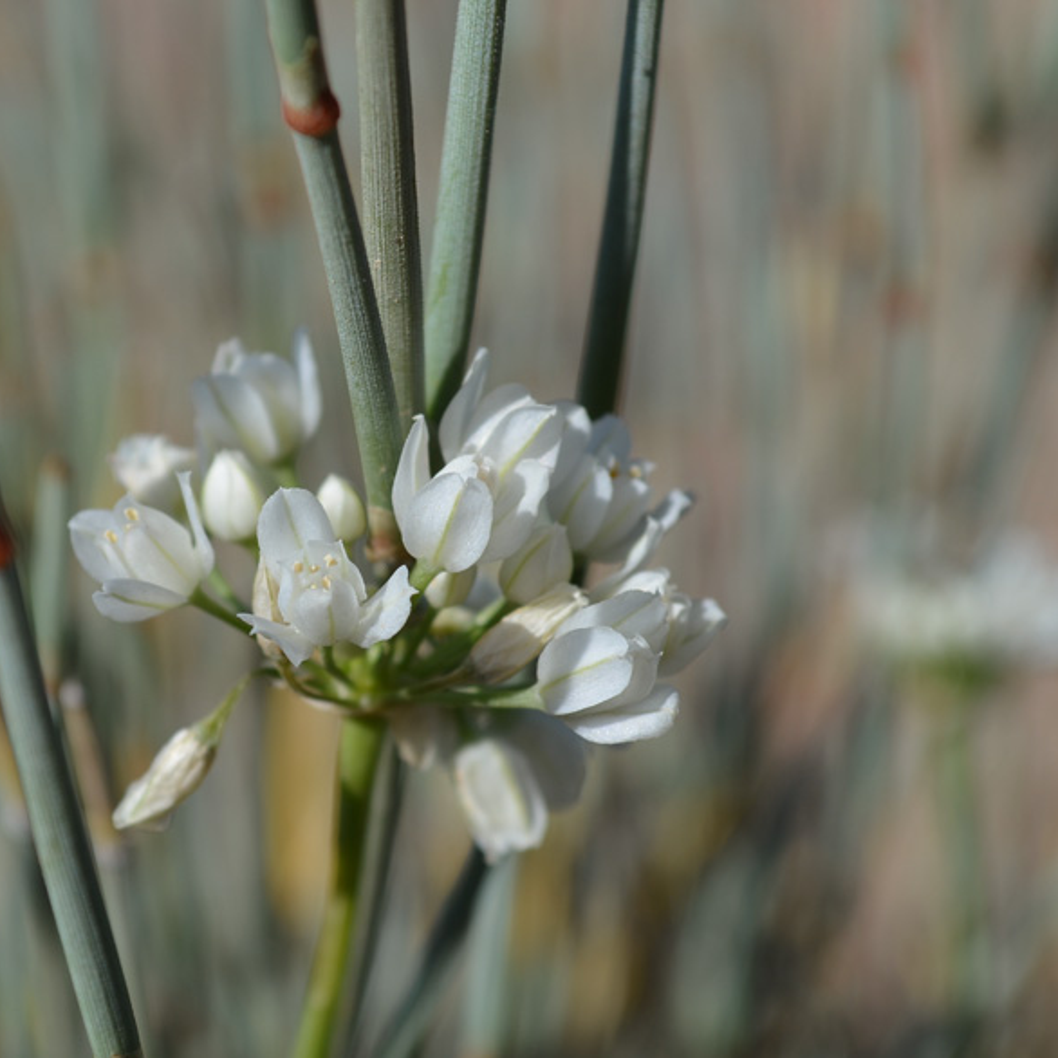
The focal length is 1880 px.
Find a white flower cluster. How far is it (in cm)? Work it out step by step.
Location: (417, 616)
Endpoints: (114, 470), (688, 659)
Size in pixels = sqrt((688 - 114)^2 + (659 - 470)^2) = 604 px
Actual size ≈ 3.6 cm
Depth = focal length * actual size / size in pixels = 1880 * 3.6 / 604 = 11.2 cm
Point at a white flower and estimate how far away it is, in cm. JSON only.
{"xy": [316, 584], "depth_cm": 10.6}
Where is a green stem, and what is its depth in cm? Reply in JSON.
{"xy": [410, 1020], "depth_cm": 13.5}
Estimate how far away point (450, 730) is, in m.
0.118
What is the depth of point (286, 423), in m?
0.118
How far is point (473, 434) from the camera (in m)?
0.109
